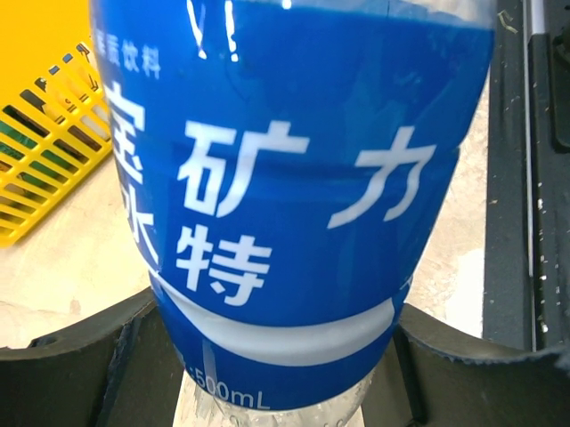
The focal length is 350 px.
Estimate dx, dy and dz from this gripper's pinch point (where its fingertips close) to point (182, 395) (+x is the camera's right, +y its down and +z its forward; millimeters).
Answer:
(-73, 110, 110)

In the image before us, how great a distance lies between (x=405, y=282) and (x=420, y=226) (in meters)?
0.015

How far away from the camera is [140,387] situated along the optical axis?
0.285 ft

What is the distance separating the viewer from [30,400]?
5.2 centimetres

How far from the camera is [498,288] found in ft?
0.793

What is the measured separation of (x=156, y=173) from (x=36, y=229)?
39.6 cm

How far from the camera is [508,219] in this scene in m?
0.260

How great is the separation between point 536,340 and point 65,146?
1.389ft

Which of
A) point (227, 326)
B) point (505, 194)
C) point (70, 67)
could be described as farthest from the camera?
point (70, 67)

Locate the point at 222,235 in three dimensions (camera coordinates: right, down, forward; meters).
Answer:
(-0.011, 0.003, 0.055)

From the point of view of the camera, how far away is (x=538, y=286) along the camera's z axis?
0.768 feet

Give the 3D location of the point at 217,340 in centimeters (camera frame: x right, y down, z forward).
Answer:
(-1.4, 2.4, 6.7)

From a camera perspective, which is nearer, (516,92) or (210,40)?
(210,40)

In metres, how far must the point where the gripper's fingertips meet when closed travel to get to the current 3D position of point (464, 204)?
0.192

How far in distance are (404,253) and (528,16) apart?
0.398 metres

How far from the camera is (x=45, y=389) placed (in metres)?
0.053

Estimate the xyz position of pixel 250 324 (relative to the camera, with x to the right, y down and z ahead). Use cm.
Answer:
(-0.7, 1.9, 6.2)

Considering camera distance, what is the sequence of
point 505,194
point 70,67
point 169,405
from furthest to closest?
point 70,67 → point 505,194 → point 169,405

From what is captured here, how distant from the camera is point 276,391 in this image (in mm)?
73

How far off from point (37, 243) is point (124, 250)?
0.108 metres

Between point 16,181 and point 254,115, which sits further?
point 16,181

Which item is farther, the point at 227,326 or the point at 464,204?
the point at 464,204

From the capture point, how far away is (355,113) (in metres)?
0.046

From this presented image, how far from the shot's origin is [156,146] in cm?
5.2

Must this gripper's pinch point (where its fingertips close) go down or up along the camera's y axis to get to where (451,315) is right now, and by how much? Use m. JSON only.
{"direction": "down", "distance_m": 0.045}

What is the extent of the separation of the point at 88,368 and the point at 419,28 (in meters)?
0.078

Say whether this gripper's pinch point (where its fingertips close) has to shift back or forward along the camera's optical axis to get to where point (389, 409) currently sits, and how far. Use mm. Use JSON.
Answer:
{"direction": "back", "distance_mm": 67}
